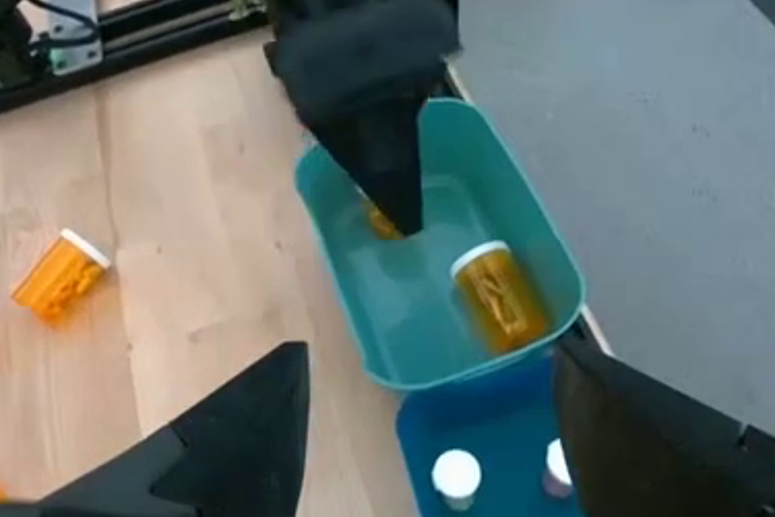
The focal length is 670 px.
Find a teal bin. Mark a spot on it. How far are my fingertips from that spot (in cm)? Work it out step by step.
Where the fingertips would meet: pixel (428, 366), depth ≈ 10.9 cm
Teal bin: pixel (418, 342), depth ≈ 47.9 cm
Forward = object depth − fingertip depth = 47.9 − 10.9 = 37.0 cm
Right of the fingertips ≈ 2.9 cm
Down from the fingertips ≈ 4.6 cm
Distance = √(forward² + right² + down²) = √(37.0² + 2.9² + 4.6²) = 37.4 cm
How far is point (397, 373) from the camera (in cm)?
46.8
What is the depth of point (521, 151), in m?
1.588
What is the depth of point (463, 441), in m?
0.440
